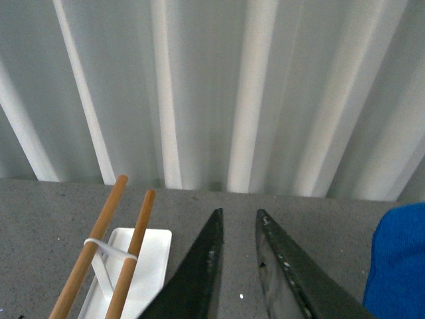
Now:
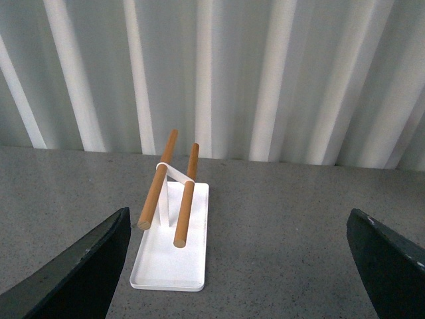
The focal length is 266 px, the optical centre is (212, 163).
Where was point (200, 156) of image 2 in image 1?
[168, 187]
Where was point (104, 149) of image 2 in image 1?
[57, 179]
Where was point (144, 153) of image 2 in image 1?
[105, 182]
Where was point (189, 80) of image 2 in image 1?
[150, 101]
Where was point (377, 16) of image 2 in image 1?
[380, 28]
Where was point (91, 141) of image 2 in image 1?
[41, 171]
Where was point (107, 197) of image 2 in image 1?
[47, 251]
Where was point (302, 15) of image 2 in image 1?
[284, 26]
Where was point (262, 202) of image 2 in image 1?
[235, 255]
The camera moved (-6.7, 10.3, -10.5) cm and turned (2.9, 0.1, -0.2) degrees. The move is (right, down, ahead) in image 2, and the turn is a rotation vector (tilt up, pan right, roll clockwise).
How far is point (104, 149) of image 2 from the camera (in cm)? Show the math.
Match in image 1: (57, 179)
Lens distortion: small
Corrected for the turn = (57, 179) rotated by (-2.9, -0.1, 0.2) degrees = (56, 192)
Shift in x = 56 - 104 = -48 px
Pixels from centre = 56 - 212 = -156 px
Depth = (focal length * move right - pixels from centre * move ahead) / shift = (266 * (-6.7) - (-156) * (-10.5)) / (-48) = (-1782.2 - 1638) / (-48) = -3420.2 / (-48) = 71.3 cm
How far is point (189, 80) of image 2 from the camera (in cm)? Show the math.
Match in image 1: (150, 101)
Lens distortion: small
Corrected for the turn = (150, 101) rotated by (-2.9, -0.1, 0.2) degrees = (150, 115)
Shift in x = 150 - 189 = -39 px
Pixels from centre = 150 - 212 = -62 px
Depth = (focal length * move right - pixels from centre * move ahead) / shift = (266 * (-6.7) - (-62) * (-10.5)) / (-39) = (-1782.2 - 651) / (-39) = -2433.2 / (-39) = 62.4 cm
